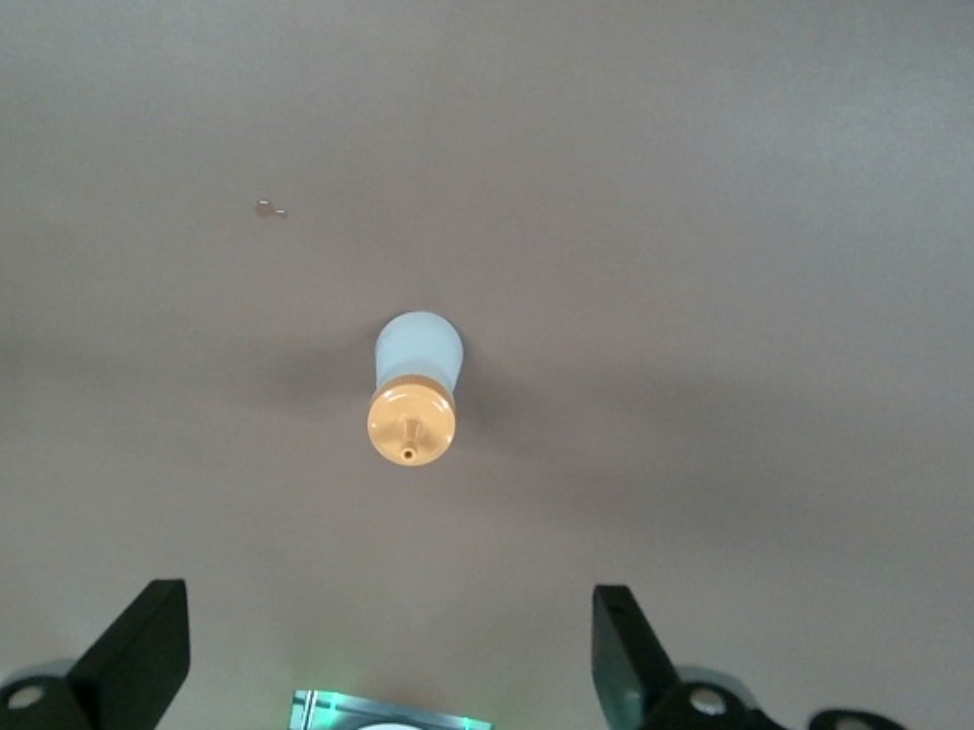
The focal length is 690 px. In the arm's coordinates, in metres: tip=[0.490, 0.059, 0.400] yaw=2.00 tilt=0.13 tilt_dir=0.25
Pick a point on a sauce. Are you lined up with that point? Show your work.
Sauce: pixel (411, 391)
Spot straight below the gripper: (434, 299)
Error right in the image: about -0.010 m
Error up in the image: about -0.027 m
Image right, in the arm's axes = (cos(yaw), sin(yaw)) = (cos(2.00), sin(2.00)) = (-0.416, 0.909)
Image up, in the arm's axes = (-sin(yaw), cos(yaw)) = (-0.909, -0.416)
Move = error right * image right + error up * image up = -0.010 * (-0.416, 0.909) + (-0.027) * (-0.909, -0.416) = (0.029, 0.002) m
New position = tip + move = (0.490, 0.059) + (0.029, 0.002) = (0.519, 0.061) m
Length of the move = sqrt(0.029^2 + 0.002^2) = 0.029 m
Lined up (within 0.02 m)? 0.029 >= 0.02, so no
